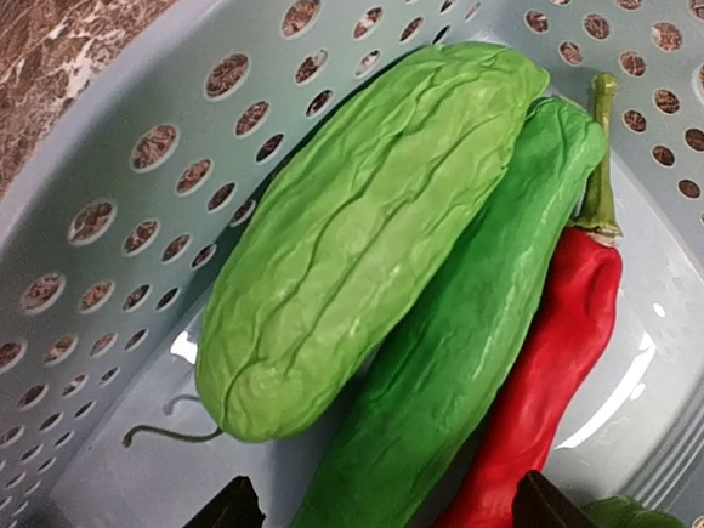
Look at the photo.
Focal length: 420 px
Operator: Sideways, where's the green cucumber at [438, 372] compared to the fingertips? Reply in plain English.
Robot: Best guess: 1.1 centimetres to the right.
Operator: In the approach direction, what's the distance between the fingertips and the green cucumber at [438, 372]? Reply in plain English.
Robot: 1.4 centimetres from the fingertips.
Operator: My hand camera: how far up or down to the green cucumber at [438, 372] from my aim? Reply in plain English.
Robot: Move 2.9 centimetres up.
